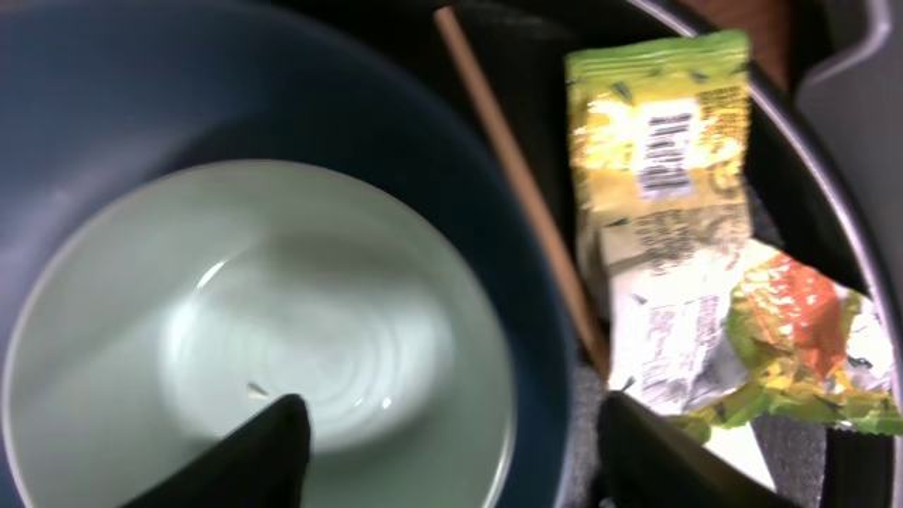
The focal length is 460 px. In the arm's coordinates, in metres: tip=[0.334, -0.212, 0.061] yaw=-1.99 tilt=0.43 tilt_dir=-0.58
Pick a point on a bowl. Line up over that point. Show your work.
Bowl: pixel (256, 284)
Spot straight below the gripper: (438, 348)
Offset right in the image ≈ -0.062 m
Offset up in the image ≈ 0.022 m
Image right, in the arm's axes = (cos(yaw), sin(yaw)) = (cos(-1.99), sin(-1.99)) = (-0.407, -0.913)
Image up, in the arm's axes = (-sin(yaw), cos(yaw)) = (0.913, -0.407)
Move = offset right × image right + offset up × image up = -0.062 × (-0.407, -0.913) + 0.022 × (0.913, -0.407) = (0.045, 0.048) m
Goal = tip + move = (0.334, -0.212) + (0.045, 0.048) = (0.379, -0.164) m
Distance to move = √(0.045² + 0.048²) = 0.066 m
Lined up before moving (within 0.02 m)? 0.066 ≥ 0.02, so no
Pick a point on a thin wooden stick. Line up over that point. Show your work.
Thin wooden stick: pixel (510, 154)
Spot straight below the gripper: (438, 348)
Offset right in the image ≈ 0.023 m
Offset up in the image ≈ 0.065 m
Image right, in the arm's axes = (cos(yaw), sin(yaw)) = (cos(-1.99), sin(-1.99)) = (-0.407, -0.913)
Image up, in the arm's axes = (-sin(yaw), cos(yaw)) = (0.913, -0.407)
Move = offset right × image right + offset up × image up = 0.023 × (-0.407, -0.913) + 0.065 × (0.913, -0.407) = (0.050, -0.047) m
Goal = tip + move = (0.334, -0.212) + (0.050, -0.047) = (0.384, -0.259) m
Distance to move = √(0.050² + (-0.047)²) = 0.069 m
Lined up before moving (within 0.02 m)? 0.069 ≥ 0.02, so no
